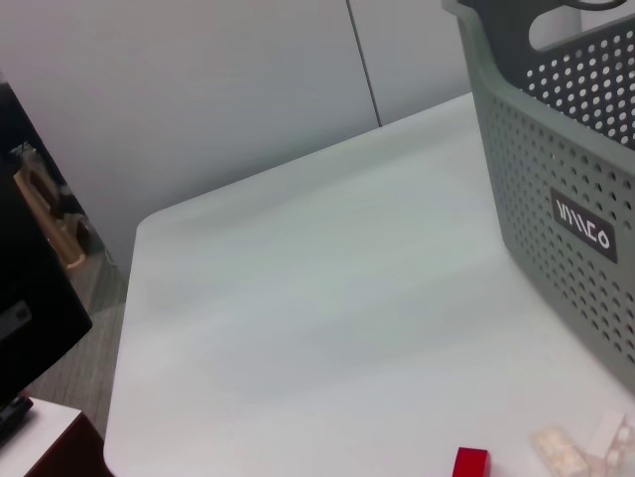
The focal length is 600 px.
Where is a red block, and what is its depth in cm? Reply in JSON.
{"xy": [472, 461], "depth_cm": 31.1}
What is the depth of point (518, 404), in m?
0.350
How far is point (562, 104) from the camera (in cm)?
46.1
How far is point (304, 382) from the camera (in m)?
0.421
